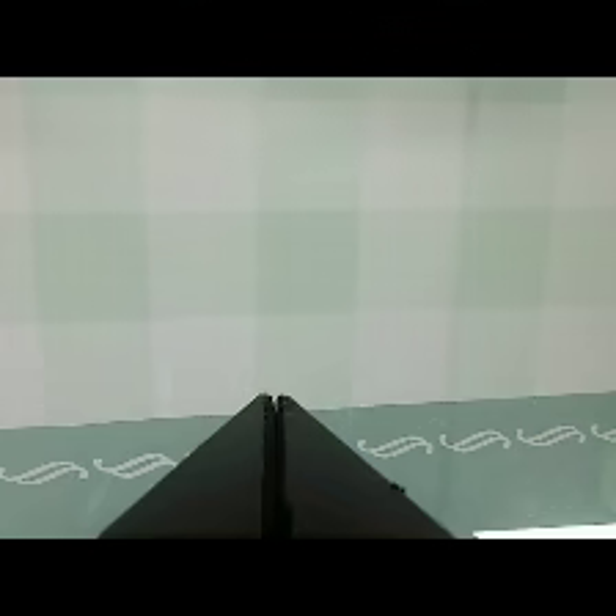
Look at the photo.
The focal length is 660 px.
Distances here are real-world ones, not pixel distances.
The distance from the point at <171, 336> to the point at <603, 334> is 7.2 in.
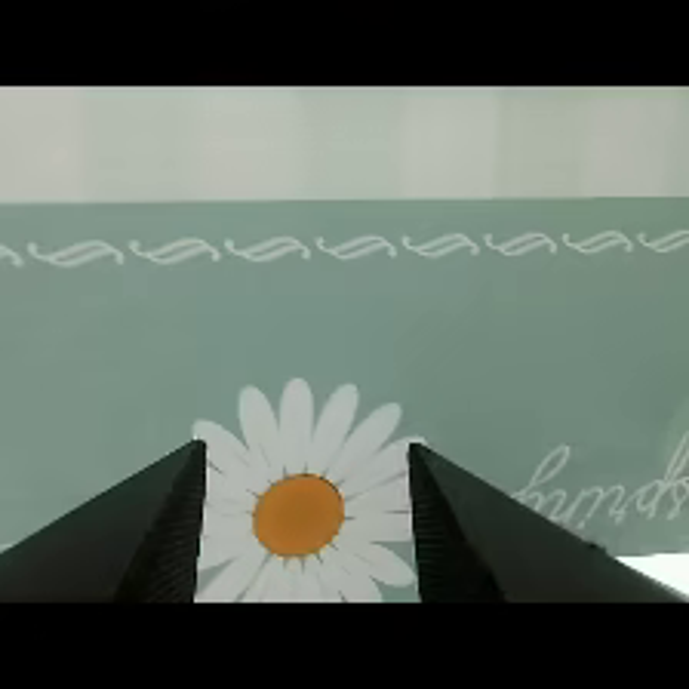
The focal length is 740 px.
The distance from the point at <647, 186> to the point at <275, 139> is 6.3 in.
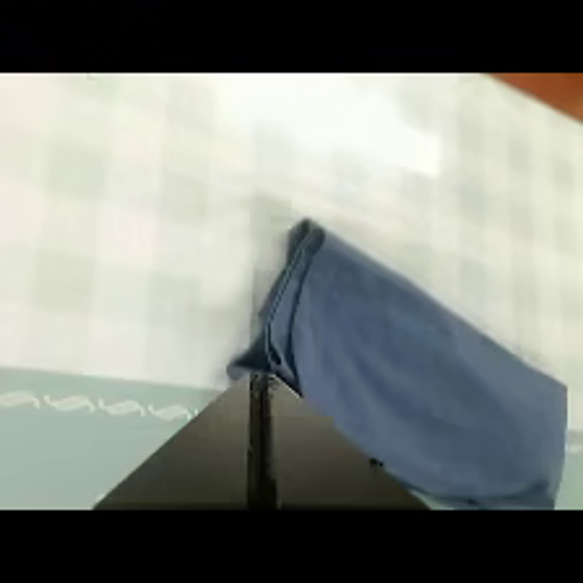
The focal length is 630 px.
The distance from the point at <540, 175> to the point at <24, 222> is 22.5 in.
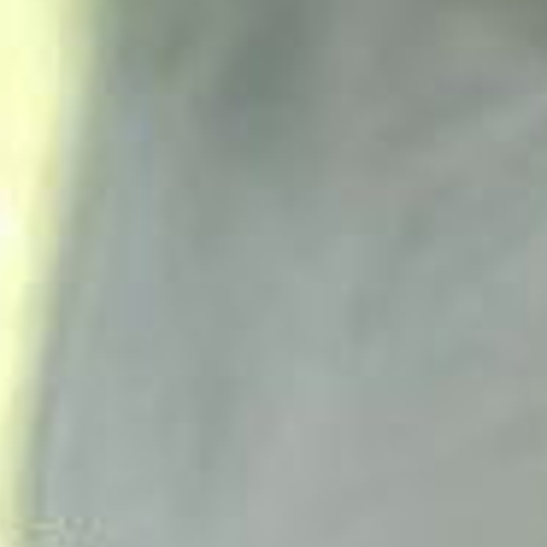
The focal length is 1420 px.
The distance from the point at <379, 220> to the point at <302, 308> is 0.9 in.
